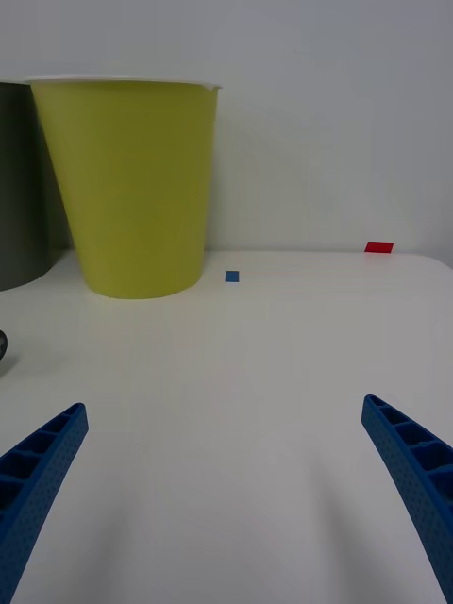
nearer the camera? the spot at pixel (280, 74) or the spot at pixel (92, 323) the spot at pixel (92, 323)
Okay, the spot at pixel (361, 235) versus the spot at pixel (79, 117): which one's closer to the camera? the spot at pixel (79, 117)
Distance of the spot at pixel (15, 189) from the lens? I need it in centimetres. 42.6 cm
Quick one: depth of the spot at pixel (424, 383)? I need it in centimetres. 31.9 cm
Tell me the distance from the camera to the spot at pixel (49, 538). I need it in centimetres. 19.8 cm
